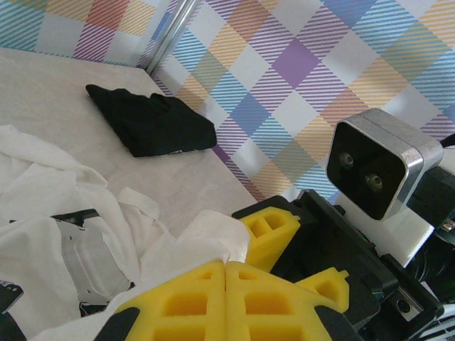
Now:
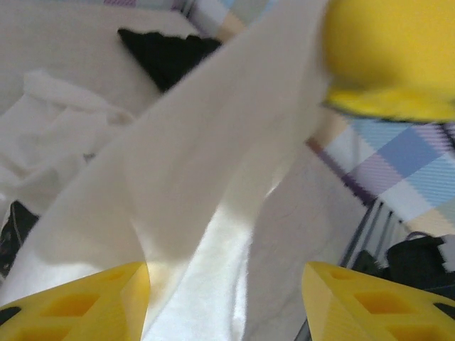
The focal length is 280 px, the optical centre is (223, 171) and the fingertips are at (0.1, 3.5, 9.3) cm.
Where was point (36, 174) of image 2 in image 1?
[6, 239]
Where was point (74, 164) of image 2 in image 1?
[47, 229]
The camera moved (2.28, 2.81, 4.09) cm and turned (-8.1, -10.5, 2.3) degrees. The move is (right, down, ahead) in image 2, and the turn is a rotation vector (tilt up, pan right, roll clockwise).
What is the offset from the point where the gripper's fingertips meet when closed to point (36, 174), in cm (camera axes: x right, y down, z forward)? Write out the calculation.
In image 1: (6, 239)
Lens distortion: small
With the camera's turn undone = (6, 239) rotated by (8.1, 10.5, -2.3) degrees = (84, 200)
Shift in x = 84 − 36 = 48 px
Pixels from centre = 84 − 223 = -139 px
Depth = (focal length × move right − pixels from centre × move ahead) ÷ shift = (280 × 2.28 − (-139) × 4.09) ÷ 48 = (638.4 − (-568.51)) ÷ 48 = 1206.91 ÷ 48 = 25.1 cm
Right of the camera ≈ -16.9 cm
Down from the camera ≈ 0.3 cm
Offset = (right, down, depth) − fingertips = (-16.9, 0.3, 25.1) − (0.1, 3.5, 9.3) = (-17.0, -3.2, 15.8) cm
Between the fingers? no
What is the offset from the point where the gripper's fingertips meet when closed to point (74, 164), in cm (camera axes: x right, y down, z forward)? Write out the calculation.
In image 1: (47, 229)
Lens distortion: small
With the camera's turn undone = (47, 229) rotated by (8.1, 10.5, -2.3) degrees = (116, 191)
Shift in x = 116 − 74 = 42 px
Pixels from centre = 116 − 223 = -107 px
Depth = (focal length × move right − pixels from centre × move ahead) ÷ shift = (280 × 2.28 − (-107) × 4.09) ÷ 42 = (638.4 − (-437.63)) ÷ 42 = 1076.03 ÷ 42 = 25.6 cm
Right of the camera = (x − centre x) × depth ÷ focal length = (74 − 223) × 25.6 ÷ 280 = -13.6 cm
Down from the camera = (y − centre y) × depth ÷ focal length = (164 − 171) × 25.6 ÷ 280 = -0.6 cm
Offset = (right, down, depth) − fingertips = (-13.6, -0.6, 25.6) − (0.1, 3.5, 9.3) = (-13.7, -4.1, 16.3) cm
Between the fingers? no
